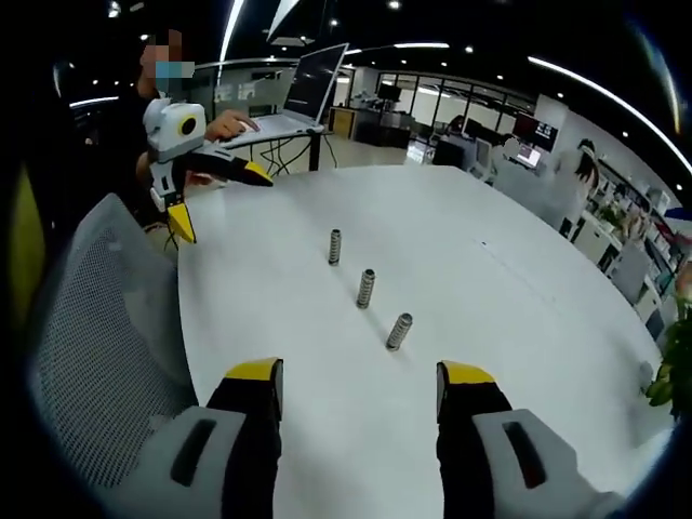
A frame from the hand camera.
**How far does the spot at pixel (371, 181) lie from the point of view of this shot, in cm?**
66.0 cm

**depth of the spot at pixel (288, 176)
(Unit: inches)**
24.1 in

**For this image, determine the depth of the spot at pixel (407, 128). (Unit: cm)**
444.8 cm

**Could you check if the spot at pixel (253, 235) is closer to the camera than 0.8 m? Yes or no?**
Yes

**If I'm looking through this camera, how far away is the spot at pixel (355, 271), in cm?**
34.7 cm

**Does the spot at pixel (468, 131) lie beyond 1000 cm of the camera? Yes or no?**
No

